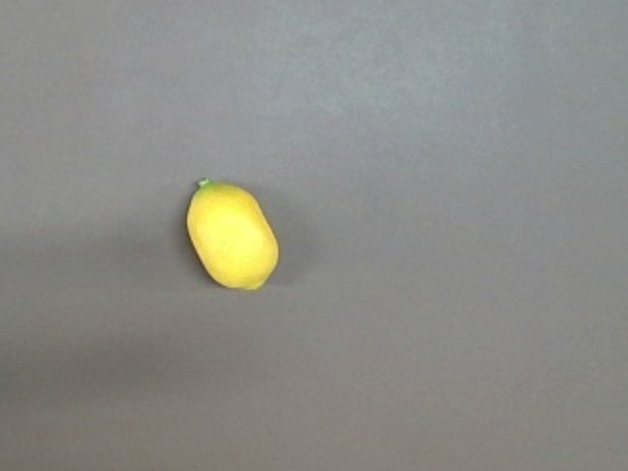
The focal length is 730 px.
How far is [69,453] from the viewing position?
60.9 cm

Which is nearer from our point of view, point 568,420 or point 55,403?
point 55,403

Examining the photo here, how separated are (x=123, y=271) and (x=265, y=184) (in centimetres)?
13.7

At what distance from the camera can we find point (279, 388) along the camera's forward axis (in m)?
0.62

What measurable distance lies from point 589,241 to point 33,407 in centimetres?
48.9

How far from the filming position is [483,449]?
25.48 inches

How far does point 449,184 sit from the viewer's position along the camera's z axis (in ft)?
2.02

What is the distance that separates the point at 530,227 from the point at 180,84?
309mm

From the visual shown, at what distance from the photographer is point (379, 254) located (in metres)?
0.62

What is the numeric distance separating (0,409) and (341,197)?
341mm

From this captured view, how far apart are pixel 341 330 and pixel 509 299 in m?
0.14

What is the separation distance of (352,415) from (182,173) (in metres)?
0.25

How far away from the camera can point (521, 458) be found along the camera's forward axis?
0.65m

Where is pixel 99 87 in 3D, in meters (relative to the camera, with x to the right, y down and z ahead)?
(-0.171, -0.117, 0.574)

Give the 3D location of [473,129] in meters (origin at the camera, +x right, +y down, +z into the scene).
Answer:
(0.126, -0.084, 0.611)

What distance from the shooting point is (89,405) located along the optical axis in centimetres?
60.5

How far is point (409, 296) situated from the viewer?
62.3cm

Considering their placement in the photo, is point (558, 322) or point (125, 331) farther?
point (558, 322)

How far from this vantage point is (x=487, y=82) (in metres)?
0.61

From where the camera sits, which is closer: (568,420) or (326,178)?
(326,178)

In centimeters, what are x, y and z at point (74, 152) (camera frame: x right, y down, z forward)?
(-19.4, -6.7, 57.8)
